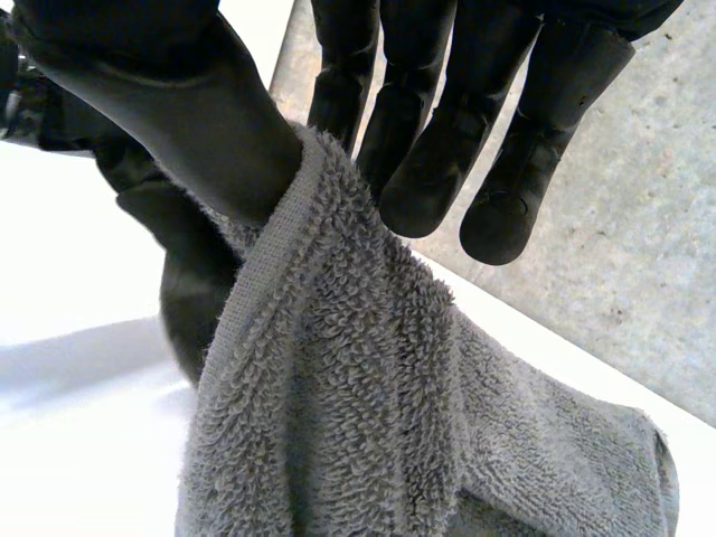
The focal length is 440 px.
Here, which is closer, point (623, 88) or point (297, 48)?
point (623, 88)

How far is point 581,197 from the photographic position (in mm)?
648

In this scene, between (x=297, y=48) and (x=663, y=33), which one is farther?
(x=297, y=48)

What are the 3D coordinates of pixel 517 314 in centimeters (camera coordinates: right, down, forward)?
(26.1, 8.0, 70.5)

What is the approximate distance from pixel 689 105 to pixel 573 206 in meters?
0.184

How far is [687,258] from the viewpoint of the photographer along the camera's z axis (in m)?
0.586

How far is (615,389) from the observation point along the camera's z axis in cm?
59.3

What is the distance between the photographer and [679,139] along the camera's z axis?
1.883 feet

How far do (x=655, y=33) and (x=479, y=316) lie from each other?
0.440m

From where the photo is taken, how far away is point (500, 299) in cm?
73.6

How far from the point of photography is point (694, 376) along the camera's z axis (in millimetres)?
599

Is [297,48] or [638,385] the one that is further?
[297,48]

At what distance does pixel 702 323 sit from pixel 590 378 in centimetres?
16.6

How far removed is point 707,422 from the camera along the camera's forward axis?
596 millimetres

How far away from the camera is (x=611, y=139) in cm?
61.6

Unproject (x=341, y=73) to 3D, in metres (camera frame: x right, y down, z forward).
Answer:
(-0.004, -0.062, 0.143)

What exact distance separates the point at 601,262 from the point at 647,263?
2.25 inches

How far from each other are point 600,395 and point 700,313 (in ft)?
0.605

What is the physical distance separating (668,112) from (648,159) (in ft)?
0.204

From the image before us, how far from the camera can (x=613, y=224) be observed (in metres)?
0.629

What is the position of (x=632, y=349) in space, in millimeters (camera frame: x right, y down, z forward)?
(405, 123, 636)
